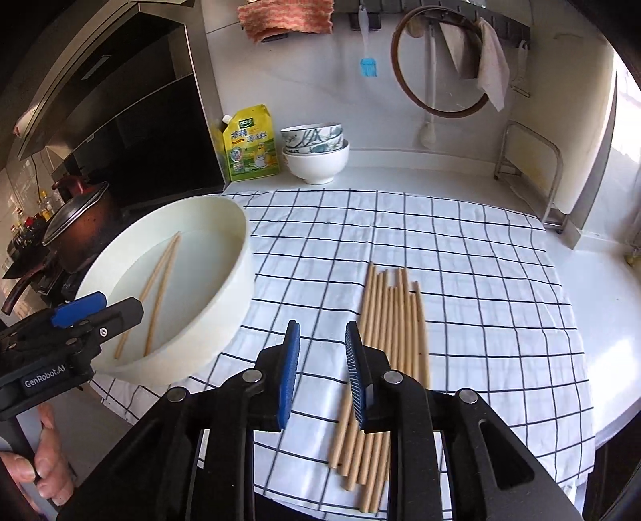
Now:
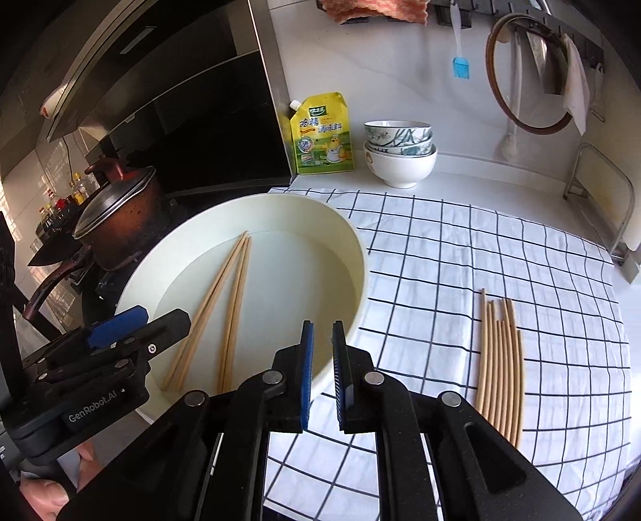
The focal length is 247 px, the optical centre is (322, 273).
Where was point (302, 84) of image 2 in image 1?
[233, 100]
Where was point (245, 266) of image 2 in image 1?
[174, 258]
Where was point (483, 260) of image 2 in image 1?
[385, 236]
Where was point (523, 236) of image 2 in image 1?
[432, 212]
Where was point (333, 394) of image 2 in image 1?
[232, 354]
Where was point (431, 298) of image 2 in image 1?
[325, 271]
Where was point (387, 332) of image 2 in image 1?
[281, 301]
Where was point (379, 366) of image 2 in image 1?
[272, 329]
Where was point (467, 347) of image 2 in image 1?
[356, 310]
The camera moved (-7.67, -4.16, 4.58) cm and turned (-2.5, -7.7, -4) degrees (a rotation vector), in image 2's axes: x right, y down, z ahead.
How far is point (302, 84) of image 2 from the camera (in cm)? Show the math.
Same point in image 1: (233, 100)
Lens distortion: too large to triangulate
Depth ≈ 39.7 cm
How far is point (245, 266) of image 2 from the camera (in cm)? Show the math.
Same point in image 1: (174, 258)
Lens distortion: too large to triangulate
Depth ≈ 29.8 cm
